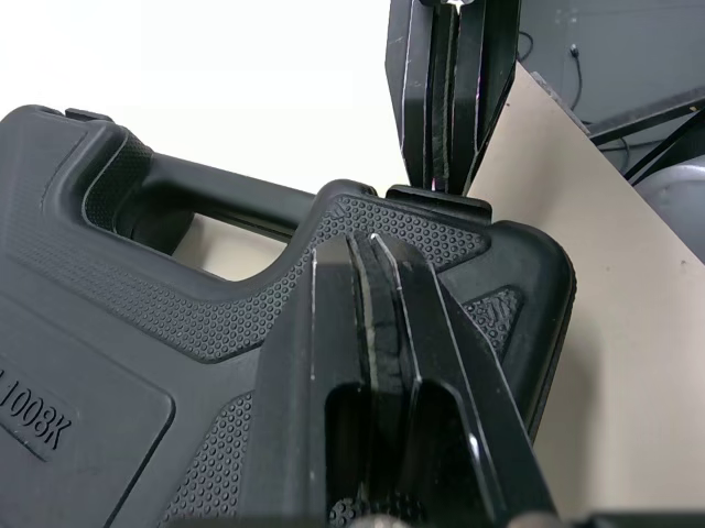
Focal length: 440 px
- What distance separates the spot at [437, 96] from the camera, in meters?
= 0.118
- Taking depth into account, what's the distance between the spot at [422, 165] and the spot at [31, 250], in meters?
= 0.136
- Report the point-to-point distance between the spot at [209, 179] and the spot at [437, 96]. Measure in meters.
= 0.097
